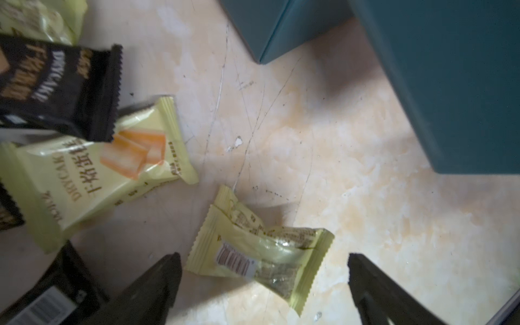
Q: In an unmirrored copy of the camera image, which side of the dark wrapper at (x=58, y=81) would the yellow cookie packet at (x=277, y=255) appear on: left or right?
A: Right.
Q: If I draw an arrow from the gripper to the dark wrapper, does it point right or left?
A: Left.
